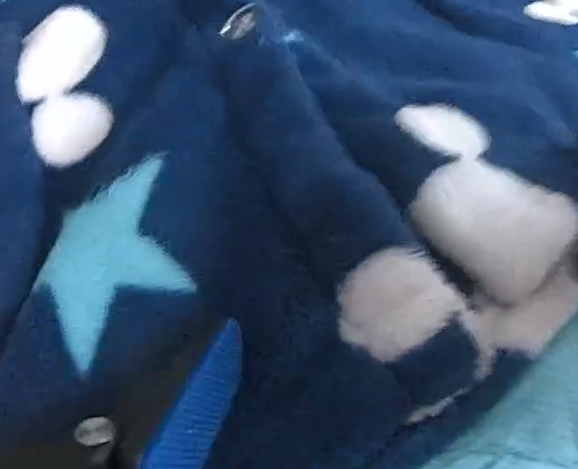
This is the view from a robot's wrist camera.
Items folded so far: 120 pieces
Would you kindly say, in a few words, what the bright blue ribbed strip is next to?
Dark navy fuzzy fabric
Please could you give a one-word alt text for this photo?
Fleece
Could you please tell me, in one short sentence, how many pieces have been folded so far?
So far, 120 pieces have been folded.
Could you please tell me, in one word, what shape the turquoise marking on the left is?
Star
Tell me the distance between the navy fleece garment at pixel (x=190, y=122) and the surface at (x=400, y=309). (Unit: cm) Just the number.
8.6
